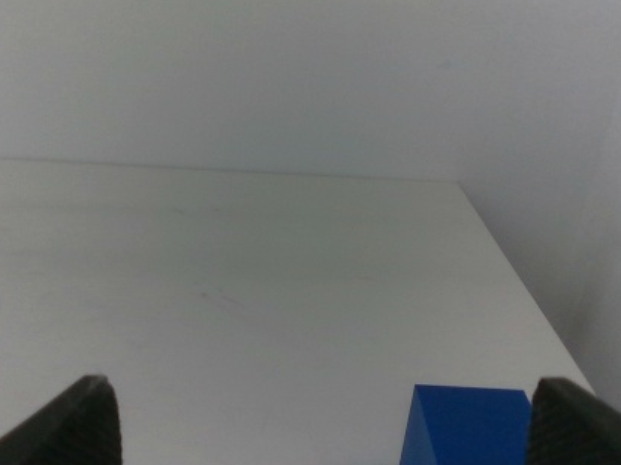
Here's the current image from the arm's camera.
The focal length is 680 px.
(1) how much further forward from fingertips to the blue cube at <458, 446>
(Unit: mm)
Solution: 123 millimeters.
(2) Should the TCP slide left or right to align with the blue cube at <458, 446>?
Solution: Right.
